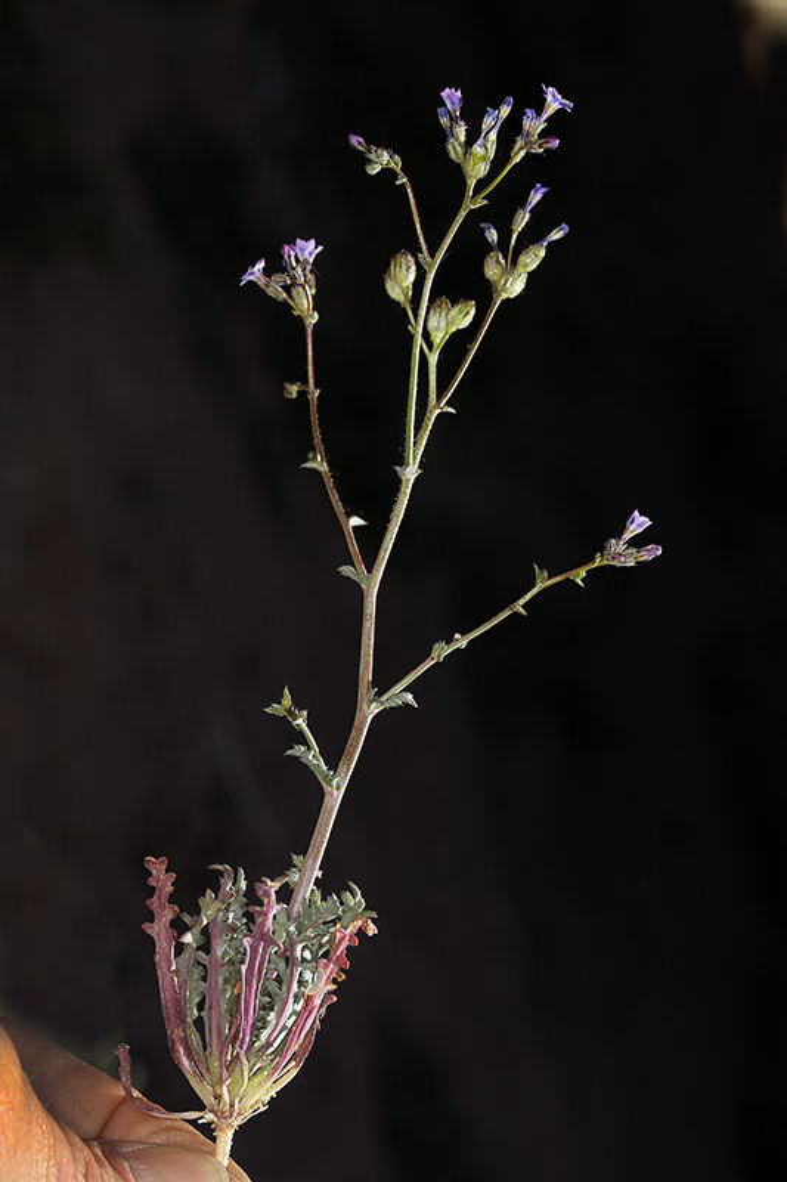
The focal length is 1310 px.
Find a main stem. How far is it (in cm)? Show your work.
Pixel: (384, 550)
Edges: (296, 916), (467, 189)
Span in pixels = sqrt((467 - 296)^2 + (916 - 189)^2) = 747 px
Physical span: about 9.7 cm
Depth = focal length * physical span / span in pixels = 1310 * 9.7 / 747 = 17.0 cm
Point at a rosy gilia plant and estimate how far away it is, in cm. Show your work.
Pixel: (310, 937)
Edges: (222, 1159), (502, 102)
Span in pixels = sqrt((502 - 222)^2 + (1159 - 102)^2) = 1093 px
Physical span: about 14.2 cm
Depth = focal length * physical span / span in pixels = 1310 * 14.2 / 1093 = 17.0 cm
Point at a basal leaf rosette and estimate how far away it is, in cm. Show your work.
Pixel: (244, 986)
Edges: (194, 1119), (294, 868)
Span in pixels = sqrt((294 - 194)^2 + (1119 - 868)^2) = 270 px
Physical span: about 3.5 cm
Depth = focal length * physical span / span in pixels = 1310 * 3.5 / 270 = 17.0 cm
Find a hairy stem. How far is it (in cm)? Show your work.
Pixel: (324, 460)
Edges: (306, 324), (359, 572)
Span in pixels = sqrt((359 - 306)^2 + (572 - 324)^2) = 254 px
Physical span: about 3.2 cm
Depth = focal length * physical span / span in pixels = 1310 * 3.2 / 254 = 16.5 cm
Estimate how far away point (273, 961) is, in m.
0.172
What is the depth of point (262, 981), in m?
0.170
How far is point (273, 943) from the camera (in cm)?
16.9
